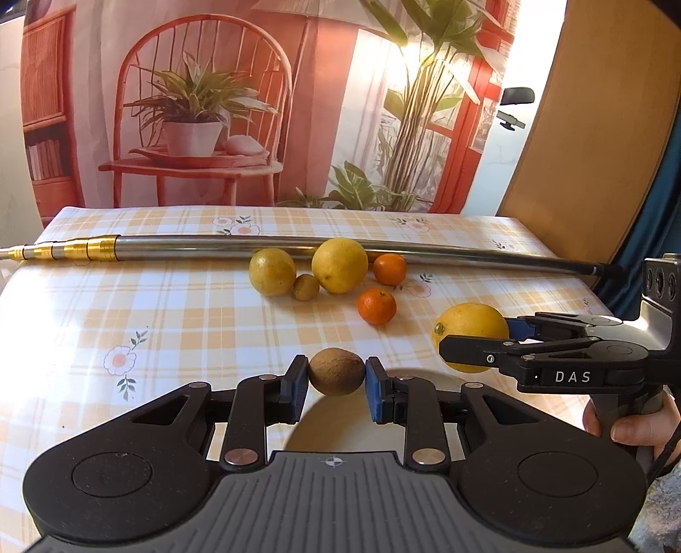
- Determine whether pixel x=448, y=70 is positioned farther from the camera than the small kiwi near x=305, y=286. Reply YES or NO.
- YES
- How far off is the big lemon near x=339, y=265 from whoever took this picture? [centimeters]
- ~30 cm
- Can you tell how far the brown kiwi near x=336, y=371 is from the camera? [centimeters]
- ~14 cm
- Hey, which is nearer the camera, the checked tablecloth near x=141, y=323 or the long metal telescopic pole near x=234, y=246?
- the checked tablecloth
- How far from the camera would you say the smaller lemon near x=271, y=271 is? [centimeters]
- ~29 cm
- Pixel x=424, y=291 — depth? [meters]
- ~0.37 m
